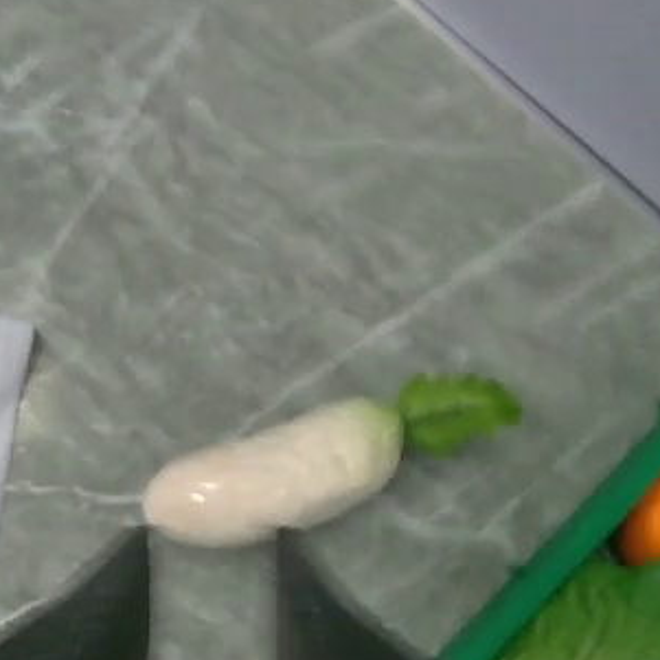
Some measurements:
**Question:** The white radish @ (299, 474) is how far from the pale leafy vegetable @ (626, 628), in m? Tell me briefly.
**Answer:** Between the pale leafy vegetable @ (626, 628) and the white radish @ (299, 474), the distance is 0.153 m.

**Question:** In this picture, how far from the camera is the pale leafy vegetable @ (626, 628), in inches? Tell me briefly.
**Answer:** The pale leafy vegetable @ (626, 628) lies at roughly 14.3 in from the camera.

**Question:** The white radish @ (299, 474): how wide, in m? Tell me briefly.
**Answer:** The white radish @ (299, 474) is approximately 0.048 m in width.

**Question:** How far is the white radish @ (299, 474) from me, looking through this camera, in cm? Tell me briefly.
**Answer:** In camera coordinates, the white radish @ (299, 474) has a depth of 38.8 cm.

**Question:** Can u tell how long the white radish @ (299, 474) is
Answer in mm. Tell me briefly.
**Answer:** The physical length of the white radish @ (299, 474) comes to roughly 176 mm.

